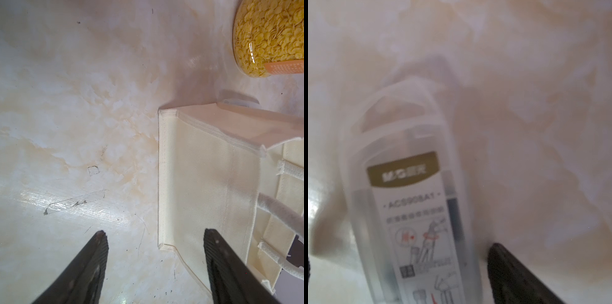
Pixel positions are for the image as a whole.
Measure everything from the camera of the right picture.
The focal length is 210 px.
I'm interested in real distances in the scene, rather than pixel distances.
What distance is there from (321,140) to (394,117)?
33 mm

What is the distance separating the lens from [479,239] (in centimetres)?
10.2

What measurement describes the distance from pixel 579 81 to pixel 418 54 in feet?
0.208

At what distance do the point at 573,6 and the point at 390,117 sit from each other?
76 mm

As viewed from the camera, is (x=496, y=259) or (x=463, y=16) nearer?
(x=463, y=16)

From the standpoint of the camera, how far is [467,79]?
3.35 inches

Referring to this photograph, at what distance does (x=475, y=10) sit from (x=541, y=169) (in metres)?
0.065

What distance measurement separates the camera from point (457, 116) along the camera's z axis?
8.7 cm

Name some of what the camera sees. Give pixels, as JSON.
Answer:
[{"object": "gold-brown badge", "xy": [401, 168]}, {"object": "clear compass set case", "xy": [355, 168]}, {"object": "white label", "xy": [416, 219]}]

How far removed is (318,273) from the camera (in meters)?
0.090

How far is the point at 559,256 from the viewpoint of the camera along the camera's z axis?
0.114 meters

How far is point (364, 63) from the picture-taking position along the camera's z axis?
0.240ft

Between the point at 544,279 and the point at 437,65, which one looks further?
the point at 544,279

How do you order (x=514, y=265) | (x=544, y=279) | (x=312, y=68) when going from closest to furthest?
(x=312, y=68)
(x=514, y=265)
(x=544, y=279)

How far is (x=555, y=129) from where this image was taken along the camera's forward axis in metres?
0.099

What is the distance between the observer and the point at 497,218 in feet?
0.334

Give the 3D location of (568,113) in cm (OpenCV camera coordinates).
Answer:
(4.1, -1.5, 9.9)

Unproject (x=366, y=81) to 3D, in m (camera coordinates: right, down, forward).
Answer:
(-0.037, -0.026, 0.075)
